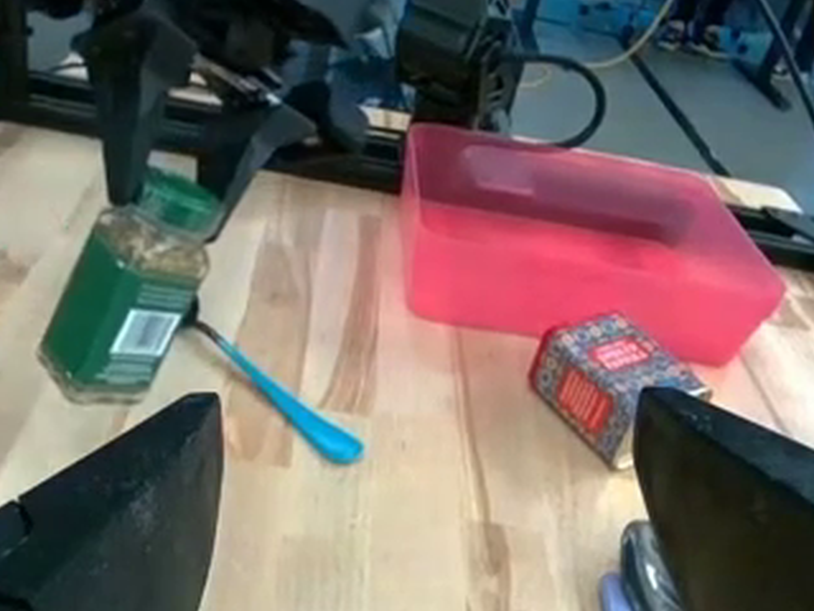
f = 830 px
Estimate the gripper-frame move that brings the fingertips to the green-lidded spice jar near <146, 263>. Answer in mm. left: 104 mm, down: 54 mm and forward: 233 mm
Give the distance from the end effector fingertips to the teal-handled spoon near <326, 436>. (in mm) 336 mm
